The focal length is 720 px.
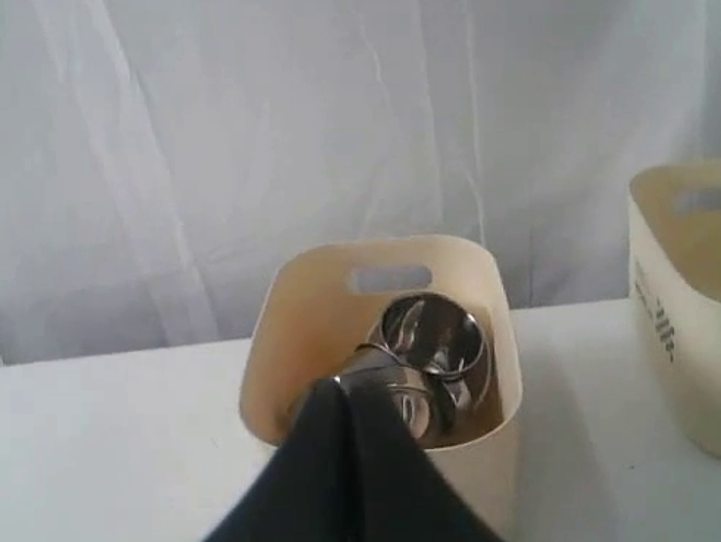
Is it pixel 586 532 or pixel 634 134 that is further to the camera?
pixel 634 134

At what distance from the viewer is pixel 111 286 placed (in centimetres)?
81.3

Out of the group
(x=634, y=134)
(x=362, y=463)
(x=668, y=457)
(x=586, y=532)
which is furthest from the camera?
(x=634, y=134)

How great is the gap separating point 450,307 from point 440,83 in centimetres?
23.5

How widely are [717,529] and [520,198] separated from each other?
0.36m

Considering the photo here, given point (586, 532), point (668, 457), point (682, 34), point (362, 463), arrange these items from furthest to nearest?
point (682, 34) → point (668, 457) → point (586, 532) → point (362, 463)

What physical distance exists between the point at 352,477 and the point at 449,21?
2.070 feet

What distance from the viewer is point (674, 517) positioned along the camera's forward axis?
52.5 centimetres

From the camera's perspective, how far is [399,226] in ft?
2.56

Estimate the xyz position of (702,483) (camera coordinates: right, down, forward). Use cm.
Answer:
(24.8, 15.4, 54.7)

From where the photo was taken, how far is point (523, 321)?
72.9 cm

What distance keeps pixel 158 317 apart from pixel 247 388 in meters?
0.40

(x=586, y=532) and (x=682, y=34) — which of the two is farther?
(x=682, y=34)

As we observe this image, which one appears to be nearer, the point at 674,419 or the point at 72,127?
the point at 674,419

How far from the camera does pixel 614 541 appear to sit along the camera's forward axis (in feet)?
1.69

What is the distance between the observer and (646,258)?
1.973 feet

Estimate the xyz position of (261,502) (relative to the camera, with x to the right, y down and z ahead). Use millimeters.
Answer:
(-11, 26, 81)

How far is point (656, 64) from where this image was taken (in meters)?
0.69

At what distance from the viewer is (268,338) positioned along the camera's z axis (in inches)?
20.95

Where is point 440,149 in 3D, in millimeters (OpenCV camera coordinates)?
(81, -123, 731)

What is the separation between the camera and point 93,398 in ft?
2.30

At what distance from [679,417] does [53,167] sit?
624mm

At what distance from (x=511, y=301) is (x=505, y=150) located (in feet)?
0.61
